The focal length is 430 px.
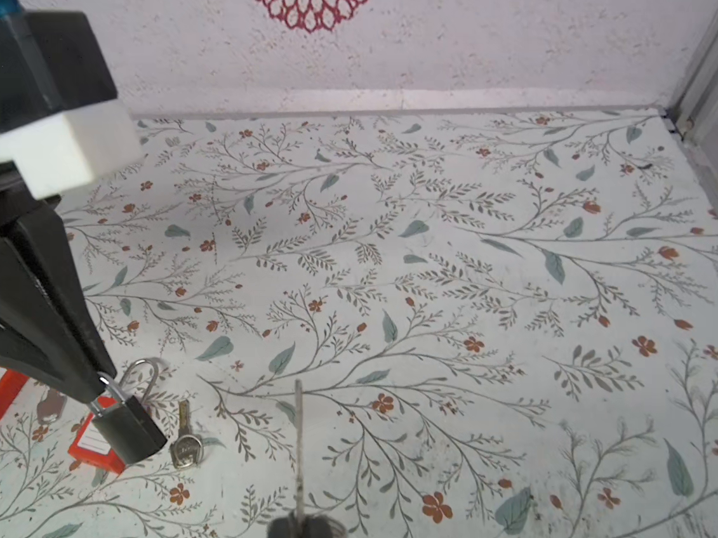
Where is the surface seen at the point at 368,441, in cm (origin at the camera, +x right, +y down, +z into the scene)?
(0.6, 12.0, 31.2)

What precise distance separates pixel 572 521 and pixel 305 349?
0.708 feet

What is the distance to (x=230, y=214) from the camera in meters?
0.472

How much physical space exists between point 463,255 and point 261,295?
0.196 metres

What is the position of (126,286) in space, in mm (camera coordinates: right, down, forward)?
(-237, 16, 406)

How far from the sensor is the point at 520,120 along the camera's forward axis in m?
0.563

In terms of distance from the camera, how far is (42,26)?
0.113 meters

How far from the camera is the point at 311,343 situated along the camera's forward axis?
0.365 m

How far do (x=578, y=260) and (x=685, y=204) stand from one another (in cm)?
13.2

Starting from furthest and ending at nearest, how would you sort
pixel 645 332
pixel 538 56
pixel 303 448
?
pixel 538 56 → pixel 645 332 → pixel 303 448

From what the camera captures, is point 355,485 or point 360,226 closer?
point 355,485

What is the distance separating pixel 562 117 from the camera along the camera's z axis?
564 millimetres

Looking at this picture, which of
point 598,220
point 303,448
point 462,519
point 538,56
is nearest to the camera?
point 462,519

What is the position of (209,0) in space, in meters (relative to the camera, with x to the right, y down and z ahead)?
(-0.194, -0.320, 0.546)

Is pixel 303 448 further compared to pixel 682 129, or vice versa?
pixel 682 129

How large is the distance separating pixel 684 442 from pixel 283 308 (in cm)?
30.9

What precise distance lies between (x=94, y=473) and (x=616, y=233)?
49.6cm

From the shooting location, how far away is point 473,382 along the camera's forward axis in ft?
1.127

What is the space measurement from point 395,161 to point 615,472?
354 mm

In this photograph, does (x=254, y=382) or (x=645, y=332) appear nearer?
(x=254, y=382)

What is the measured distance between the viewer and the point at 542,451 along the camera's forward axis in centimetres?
31.0

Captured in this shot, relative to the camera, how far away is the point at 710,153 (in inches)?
22.39

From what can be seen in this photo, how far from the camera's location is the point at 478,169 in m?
0.508
